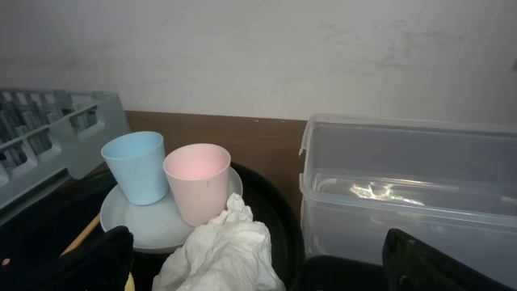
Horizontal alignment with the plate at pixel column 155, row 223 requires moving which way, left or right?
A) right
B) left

B

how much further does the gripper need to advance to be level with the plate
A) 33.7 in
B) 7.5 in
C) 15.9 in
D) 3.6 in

B

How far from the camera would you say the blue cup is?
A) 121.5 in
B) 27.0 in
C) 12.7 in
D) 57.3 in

C

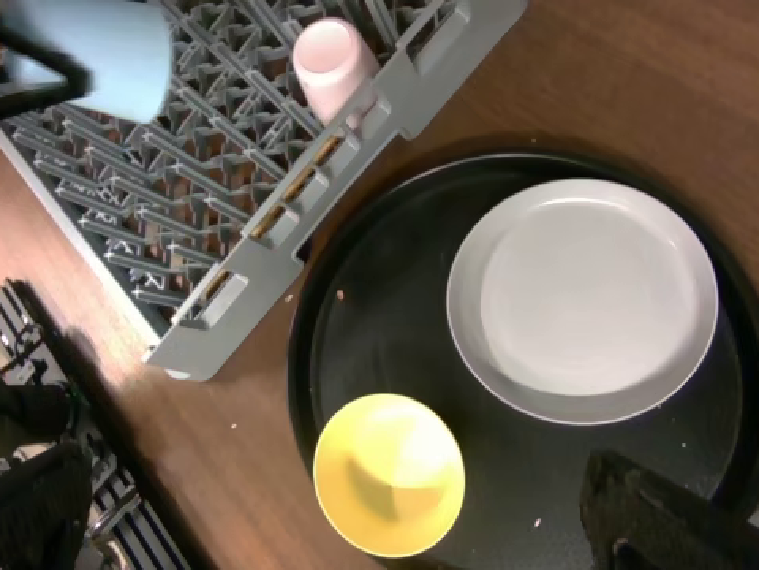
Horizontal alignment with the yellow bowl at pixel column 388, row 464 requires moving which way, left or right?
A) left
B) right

B

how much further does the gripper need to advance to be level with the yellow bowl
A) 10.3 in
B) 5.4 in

A

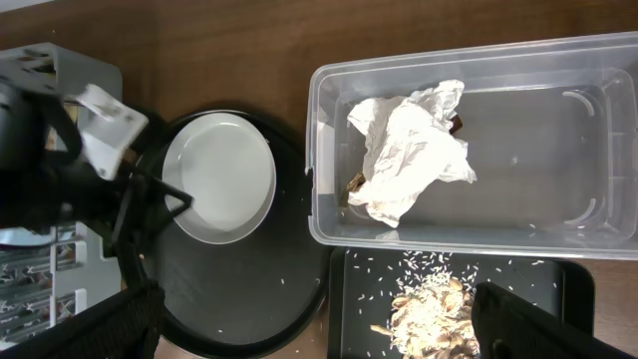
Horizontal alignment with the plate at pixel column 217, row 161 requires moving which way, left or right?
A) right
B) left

B

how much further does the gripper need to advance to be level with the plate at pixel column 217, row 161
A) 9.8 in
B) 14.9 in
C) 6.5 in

B

